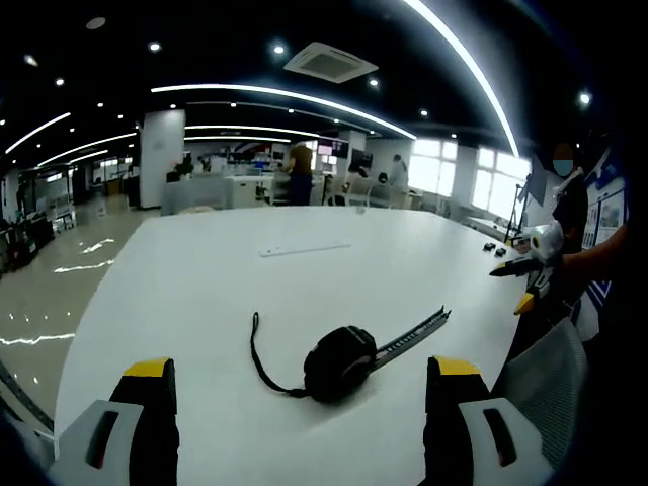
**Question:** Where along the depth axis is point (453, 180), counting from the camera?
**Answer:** About 441.4 cm from the camera.

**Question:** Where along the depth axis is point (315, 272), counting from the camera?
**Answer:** About 51.7 cm from the camera.

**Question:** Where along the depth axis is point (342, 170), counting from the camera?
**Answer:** About 396.3 cm from the camera.

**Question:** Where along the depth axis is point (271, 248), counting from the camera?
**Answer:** About 62.1 cm from the camera.

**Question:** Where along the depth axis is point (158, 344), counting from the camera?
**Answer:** About 24.6 cm from the camera.

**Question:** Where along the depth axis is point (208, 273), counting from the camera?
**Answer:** About 45.3 cm from the camera.

